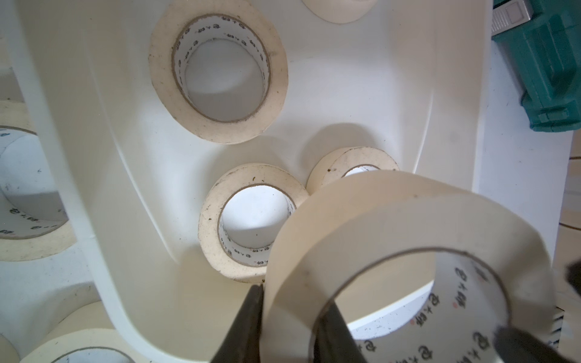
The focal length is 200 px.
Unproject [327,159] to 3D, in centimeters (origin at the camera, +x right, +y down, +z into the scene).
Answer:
(4.3, -2.2, 22.8)

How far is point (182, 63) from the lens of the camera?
0.183 meters

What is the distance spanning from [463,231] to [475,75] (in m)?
0.226

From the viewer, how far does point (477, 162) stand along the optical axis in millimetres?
208

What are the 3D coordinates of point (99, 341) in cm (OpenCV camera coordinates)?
(-16.9, 13.4, 17.9)

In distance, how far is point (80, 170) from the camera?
119 millimetres

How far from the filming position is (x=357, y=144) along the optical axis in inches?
9.98

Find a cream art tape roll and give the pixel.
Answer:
(376, 227)

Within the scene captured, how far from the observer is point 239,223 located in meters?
0.230

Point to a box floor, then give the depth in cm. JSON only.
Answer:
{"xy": [219, 75], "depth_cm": 20.4}

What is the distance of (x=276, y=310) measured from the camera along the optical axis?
0.063 meters

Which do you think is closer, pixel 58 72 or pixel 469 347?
pixel 469 347

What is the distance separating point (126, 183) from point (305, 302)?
165 mm

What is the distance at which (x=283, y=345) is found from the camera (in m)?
0.066

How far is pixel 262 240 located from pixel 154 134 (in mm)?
152

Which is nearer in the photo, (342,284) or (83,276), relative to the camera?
(342,284)

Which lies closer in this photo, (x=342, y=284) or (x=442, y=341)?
(x=342, y=284)

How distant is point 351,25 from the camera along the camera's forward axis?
0.754 feet

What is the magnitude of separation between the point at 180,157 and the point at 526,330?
245 millimetres
